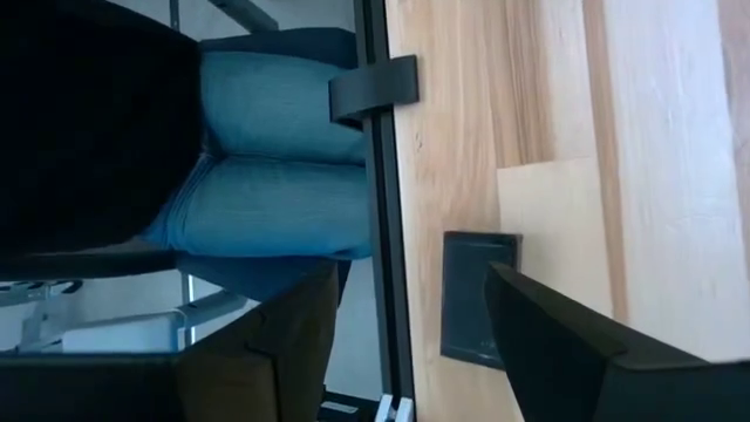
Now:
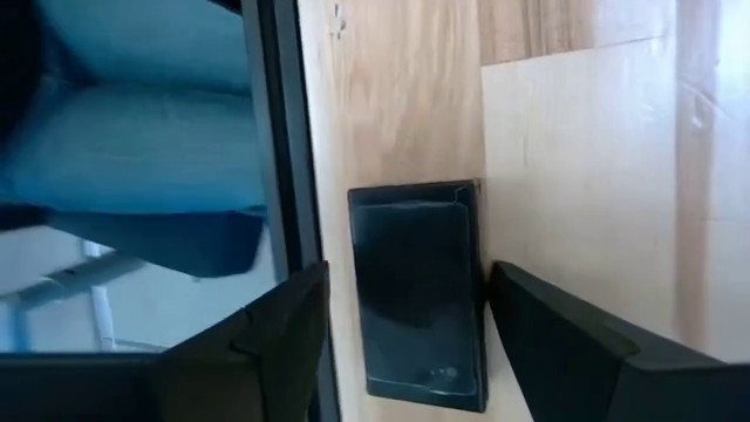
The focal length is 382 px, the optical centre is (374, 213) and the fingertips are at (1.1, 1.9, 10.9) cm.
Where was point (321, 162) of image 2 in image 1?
[407, 224]
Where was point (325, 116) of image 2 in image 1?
[409, 196]
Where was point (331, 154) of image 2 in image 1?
[412, 218]
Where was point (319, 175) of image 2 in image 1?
[405, 232]
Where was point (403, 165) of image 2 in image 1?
[454, 225]
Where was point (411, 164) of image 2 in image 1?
[459, 224]
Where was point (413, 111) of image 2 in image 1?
[459, 195]
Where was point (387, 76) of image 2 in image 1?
[444, 174]
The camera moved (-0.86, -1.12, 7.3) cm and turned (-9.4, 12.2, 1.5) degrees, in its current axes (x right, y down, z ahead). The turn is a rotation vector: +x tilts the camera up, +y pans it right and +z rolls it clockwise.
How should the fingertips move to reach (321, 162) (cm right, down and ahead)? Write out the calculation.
Same point in image 1: (407, 224)
Lens distortion: small
Without the rotation = (407, 224) rotated by (9.4, -12.2, -1.5) degrees = (325, 161)
Disparity in x = 325 - 321 = 4 px, too small to triangulate
Estimated depth ≈ 9.9 cm
Right of the camera = (x - centre x) × depth / focal length = (321 - 374) × 9.9 / 382 = -1.4 cm
Down from the camera = (y - centre y) × depth / focal length = (162 - 213) × 9.9 / 382 = -1.3 cm
Offset = (right, down, depth) - fingertips = (-1.4, -1.3, 9.9) - (1.1, 1.9, 10.9) = (-2.5, -3.2, -1.0) cm
Would closing now pinch that exact spot? no
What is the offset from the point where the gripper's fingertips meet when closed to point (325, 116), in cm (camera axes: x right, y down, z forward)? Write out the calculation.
Same point in image 1: (409, 196)
Lens distortion: small
Without the rotation = (409, 196) rotated by (9.4, -12.2, -1.5) degrees = (326, 132)
Disparity in y = 132 - 116 = 16 px
Pixels from centre = 132 - 213 = -81 px
Depth = (focal length × move down - pixels from centre × move ahead) / disparity = (382 × (-1.12) - (-81) × 7.3) / 16 = (-427.84 - (-591.3)) / 16 = 163.46 / 16 = 10.2 cm
Right of the camera = (x - centre x) × depth / focal length = (325 - 374) × 10.2 / 382 = -1.3 cm
Down from the camera = (y - centre y) × depth / focal length = (116 - 213) × 10.2 / 382 = -2.6 cm
Offset = (right, down, depth) - fingertips = (-1.3, -2.6, 10.2) - (1.1, 1.9, 10.9) = (-2.4, -4.5, -0.7) cm
Would closing now pinch that exact spot? no
